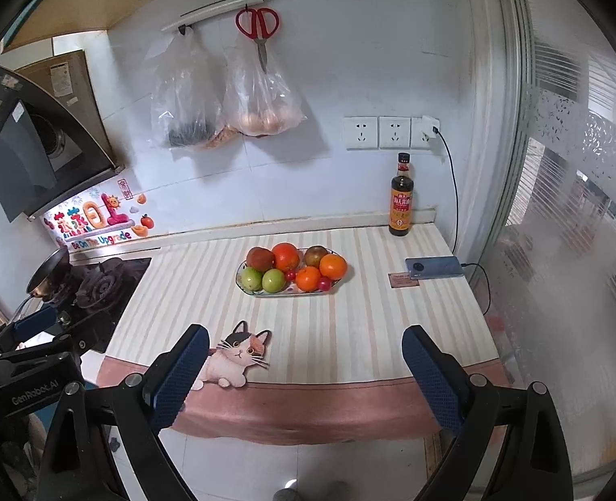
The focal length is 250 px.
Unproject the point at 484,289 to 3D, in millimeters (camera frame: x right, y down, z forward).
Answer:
(527, 112, 606)

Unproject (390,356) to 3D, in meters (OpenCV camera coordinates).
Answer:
(0.162, 0.207, 0.439)

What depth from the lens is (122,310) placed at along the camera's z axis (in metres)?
0.602

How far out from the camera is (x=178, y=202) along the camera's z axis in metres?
0.721

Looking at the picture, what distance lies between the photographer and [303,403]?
15.36 inches

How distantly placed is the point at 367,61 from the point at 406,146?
24.9cm

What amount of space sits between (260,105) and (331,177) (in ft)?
0.961

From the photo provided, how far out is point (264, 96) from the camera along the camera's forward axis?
1.446 feet

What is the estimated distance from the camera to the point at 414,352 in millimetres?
98

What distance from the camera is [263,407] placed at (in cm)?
39.0

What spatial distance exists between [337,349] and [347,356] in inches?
1.01

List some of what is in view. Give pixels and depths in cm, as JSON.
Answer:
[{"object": "fruit plate", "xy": [258, 292], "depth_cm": 59.5}]

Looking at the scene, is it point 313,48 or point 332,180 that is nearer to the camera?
point 313,48

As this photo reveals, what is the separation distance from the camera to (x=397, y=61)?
0.440 metres

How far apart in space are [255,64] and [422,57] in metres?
0.393

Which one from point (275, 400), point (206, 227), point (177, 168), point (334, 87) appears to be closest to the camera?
point (275, 400)

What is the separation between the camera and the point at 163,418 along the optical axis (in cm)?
6.3

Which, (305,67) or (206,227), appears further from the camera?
(206,227)
